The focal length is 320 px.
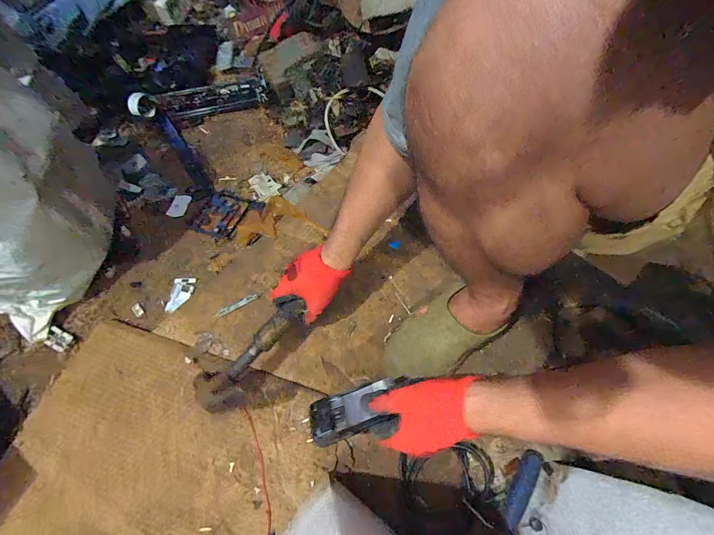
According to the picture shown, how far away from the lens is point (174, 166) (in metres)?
0.71

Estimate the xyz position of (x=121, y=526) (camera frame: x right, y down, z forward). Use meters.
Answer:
(-0.334, 0.368, 0.447)

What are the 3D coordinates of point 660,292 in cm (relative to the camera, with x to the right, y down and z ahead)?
(46.4, 3.9, 48.2)

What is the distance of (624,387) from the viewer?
24.3 cm

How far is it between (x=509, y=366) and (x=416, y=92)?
0.49m

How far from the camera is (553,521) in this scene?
1.298ft

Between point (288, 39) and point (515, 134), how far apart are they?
0.79 meters

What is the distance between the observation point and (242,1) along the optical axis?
2.775 ft

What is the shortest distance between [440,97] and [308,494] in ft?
1.67

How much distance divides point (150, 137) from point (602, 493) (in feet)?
3.38

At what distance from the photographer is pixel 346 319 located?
1.860 ft

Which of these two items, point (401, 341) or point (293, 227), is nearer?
point (401, 341)

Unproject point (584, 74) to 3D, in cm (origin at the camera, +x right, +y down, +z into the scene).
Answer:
(8.7, -7.4, 12.0)

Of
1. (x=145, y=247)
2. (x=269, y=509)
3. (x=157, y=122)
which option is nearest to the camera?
(x=269, y=509)

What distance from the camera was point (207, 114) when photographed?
2.503ft

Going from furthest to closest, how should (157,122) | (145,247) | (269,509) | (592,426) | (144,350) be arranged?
(157,122) > (145,247) > (144,350) > (269,509) > (592,426)

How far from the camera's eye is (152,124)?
0.73m

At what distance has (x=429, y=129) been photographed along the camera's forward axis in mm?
166

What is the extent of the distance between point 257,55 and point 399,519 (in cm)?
97.7

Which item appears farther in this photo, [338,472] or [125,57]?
[125,57]

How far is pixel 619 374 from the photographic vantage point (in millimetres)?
252

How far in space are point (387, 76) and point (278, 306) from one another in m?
0.59

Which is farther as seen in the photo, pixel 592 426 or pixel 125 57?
pixel 125 57
